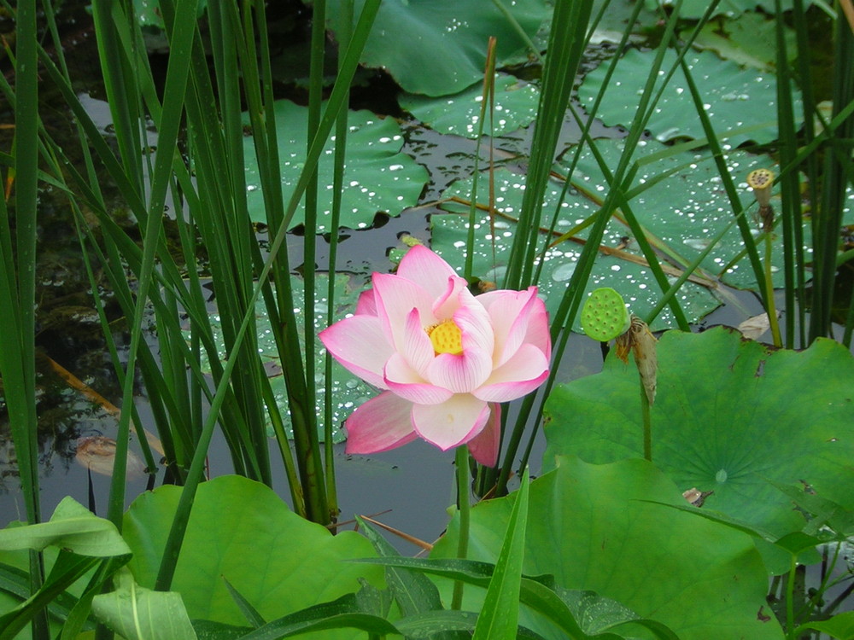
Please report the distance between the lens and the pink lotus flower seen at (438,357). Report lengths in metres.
0.958 m
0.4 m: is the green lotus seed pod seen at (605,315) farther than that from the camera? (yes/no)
yes
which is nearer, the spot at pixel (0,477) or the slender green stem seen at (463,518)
the slender green stem seen at (463,518)
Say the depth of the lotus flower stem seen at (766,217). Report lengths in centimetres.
136.0 cm
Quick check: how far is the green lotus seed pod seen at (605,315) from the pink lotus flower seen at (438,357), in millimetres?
219 mm
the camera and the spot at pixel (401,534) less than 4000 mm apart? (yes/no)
yes
